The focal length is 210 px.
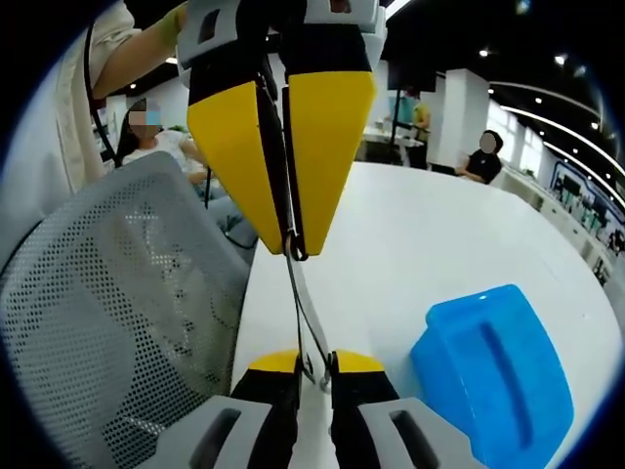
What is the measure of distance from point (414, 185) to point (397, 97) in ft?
4.59

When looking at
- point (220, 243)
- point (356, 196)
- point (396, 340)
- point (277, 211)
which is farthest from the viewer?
point (356, 196)

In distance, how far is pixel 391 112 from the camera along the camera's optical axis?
1.47 meters

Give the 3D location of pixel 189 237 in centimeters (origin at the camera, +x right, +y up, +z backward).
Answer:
(-10.9, 1.1, -15.6)

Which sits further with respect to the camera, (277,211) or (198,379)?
(198,379)

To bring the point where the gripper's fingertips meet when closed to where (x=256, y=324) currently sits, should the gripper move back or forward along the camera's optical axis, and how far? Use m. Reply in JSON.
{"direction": "forward", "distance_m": 0.037}

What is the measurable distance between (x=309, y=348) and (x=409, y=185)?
0.47 metres

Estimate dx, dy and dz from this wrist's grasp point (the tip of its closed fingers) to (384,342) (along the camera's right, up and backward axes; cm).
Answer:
(5.3, -1.3, -2.5)

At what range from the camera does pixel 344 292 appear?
195mm

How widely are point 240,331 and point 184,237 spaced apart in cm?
9.3

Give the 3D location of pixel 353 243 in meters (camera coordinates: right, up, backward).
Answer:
(0.048, 0.009, -0.258)

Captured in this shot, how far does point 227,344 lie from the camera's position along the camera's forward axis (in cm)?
15.8

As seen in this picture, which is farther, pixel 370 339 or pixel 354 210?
pixel 354 210

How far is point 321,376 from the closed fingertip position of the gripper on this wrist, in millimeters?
29

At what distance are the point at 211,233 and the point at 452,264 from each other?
11.30 inches

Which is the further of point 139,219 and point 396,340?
point 396,340

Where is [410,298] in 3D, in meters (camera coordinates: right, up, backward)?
(0.096, -0.048, -0.188)

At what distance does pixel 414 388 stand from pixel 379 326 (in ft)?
0.21

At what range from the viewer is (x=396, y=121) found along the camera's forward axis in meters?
1.38

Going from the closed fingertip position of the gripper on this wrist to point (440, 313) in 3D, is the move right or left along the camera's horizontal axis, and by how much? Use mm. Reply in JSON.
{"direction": "right", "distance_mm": 77}

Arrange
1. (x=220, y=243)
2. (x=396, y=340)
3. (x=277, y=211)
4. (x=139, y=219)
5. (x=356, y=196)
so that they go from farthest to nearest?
(x=356, y=196) → (x=220, y=243) → (x=396, y=340) → (x=139, y=219) → (x=277, y=211)

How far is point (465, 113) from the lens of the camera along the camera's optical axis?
2194mm

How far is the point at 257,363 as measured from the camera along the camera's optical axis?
79 millimetres

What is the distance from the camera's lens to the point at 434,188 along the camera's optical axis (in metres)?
0.47

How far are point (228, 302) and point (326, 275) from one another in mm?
103

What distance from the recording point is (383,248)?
0.827ft

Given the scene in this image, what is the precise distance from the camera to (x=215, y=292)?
169 mm
